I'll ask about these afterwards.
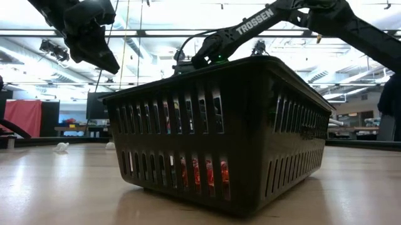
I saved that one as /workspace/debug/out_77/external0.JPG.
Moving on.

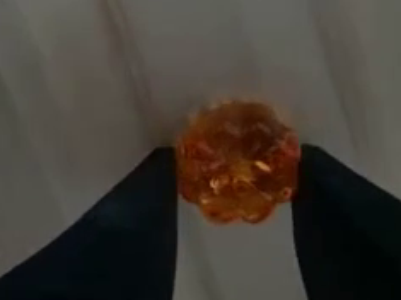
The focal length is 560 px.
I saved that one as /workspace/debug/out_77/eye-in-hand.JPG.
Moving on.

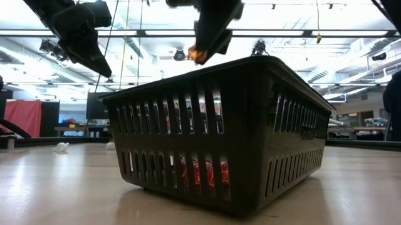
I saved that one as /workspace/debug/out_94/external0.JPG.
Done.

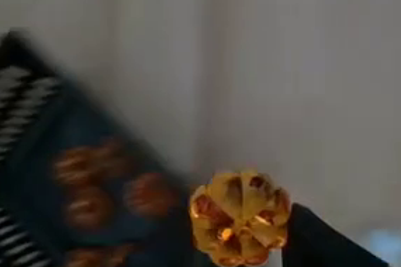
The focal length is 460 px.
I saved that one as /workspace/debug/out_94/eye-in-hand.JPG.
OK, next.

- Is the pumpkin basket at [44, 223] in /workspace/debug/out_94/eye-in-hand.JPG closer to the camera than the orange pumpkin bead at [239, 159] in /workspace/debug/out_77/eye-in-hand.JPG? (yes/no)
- no
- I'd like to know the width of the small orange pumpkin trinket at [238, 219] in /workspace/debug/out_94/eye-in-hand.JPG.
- 21 millimetres
